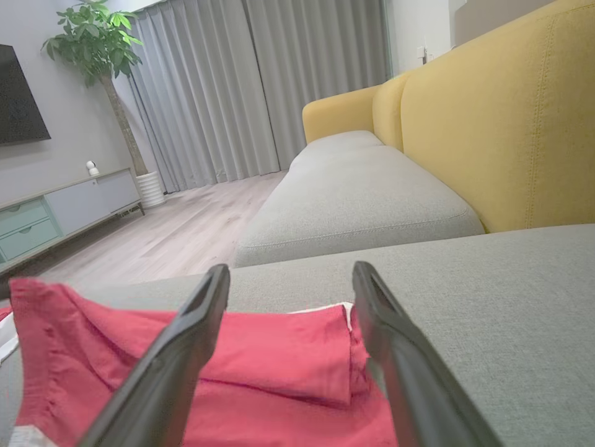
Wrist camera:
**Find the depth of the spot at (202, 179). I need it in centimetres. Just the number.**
417.6

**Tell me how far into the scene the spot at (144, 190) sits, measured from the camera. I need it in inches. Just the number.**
132.2

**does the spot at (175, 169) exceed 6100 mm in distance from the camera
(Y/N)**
N

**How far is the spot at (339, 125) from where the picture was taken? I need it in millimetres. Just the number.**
2867

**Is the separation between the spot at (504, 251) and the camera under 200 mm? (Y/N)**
N

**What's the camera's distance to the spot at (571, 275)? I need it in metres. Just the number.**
0.310

